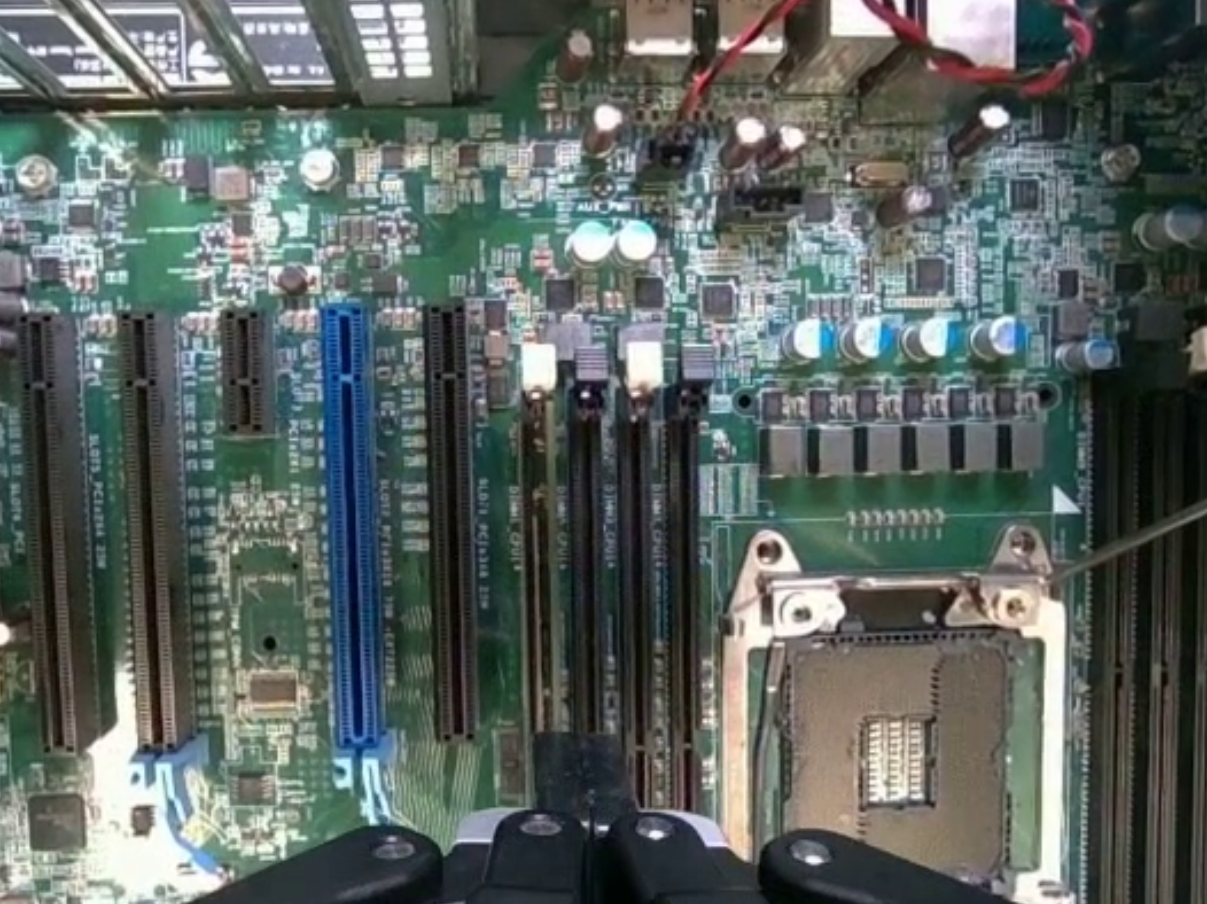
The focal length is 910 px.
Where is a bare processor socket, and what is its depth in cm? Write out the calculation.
Position in the image: (905, 737)
Edges: (723, 717), (1068, 717)
Apparent size = 1068 - 723 = 345 px
Actual size ≈ 7.8 cm
Depth = focal length × actual size / apparent size = 910 × 7.8 / 345 = 20.6 cm
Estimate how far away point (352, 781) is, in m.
0.18
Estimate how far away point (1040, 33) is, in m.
0.19
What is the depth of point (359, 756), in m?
0.18
